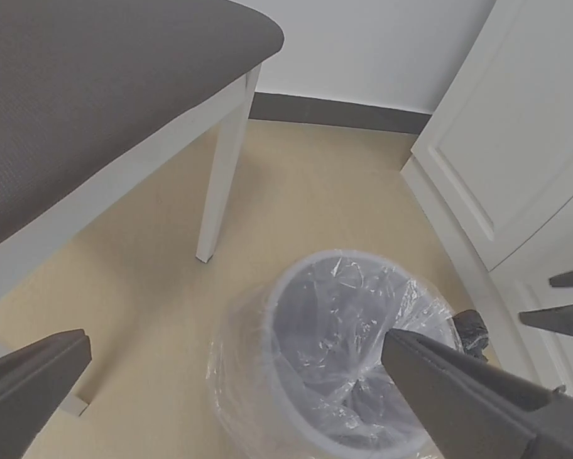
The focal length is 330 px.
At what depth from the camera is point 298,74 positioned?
0.833 m

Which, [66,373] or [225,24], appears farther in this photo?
[225,24]

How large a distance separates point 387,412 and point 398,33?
88.5cm

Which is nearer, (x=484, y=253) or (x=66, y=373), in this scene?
(x=66, y=373)

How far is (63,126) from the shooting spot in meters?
0.119

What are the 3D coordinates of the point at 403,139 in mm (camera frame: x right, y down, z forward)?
(419, -307, 1107)

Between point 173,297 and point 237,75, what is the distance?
0.418 meters

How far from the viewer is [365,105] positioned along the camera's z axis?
98.1 centimetres

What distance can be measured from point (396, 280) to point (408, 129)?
877 millimetres

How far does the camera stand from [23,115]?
4.46 inches

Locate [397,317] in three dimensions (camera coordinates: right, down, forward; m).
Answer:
(0.141, 0.113, 0.410)

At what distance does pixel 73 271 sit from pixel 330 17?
31.92 inches

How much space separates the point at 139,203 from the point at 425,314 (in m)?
0.545

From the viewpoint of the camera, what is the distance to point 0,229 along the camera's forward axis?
0.317ft

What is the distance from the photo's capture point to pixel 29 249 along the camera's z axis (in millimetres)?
147

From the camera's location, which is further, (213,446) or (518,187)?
(518,187)

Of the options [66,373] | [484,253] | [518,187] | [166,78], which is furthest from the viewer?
[484,253]

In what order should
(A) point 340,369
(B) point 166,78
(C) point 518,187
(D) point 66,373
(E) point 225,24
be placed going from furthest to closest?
1. (C) point 518,187
2. (A) point 340,369
3. (E) point 225,24
4. (B) point 166,78
5. (D) point 66,373

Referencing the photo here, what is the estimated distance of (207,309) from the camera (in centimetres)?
54.6

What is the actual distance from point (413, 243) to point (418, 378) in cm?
77.2

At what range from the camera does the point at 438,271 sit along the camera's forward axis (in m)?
0.770

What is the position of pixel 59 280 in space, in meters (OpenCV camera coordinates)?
(-0.381, 0.101, 0.475)

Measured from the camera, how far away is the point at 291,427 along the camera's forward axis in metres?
0.268
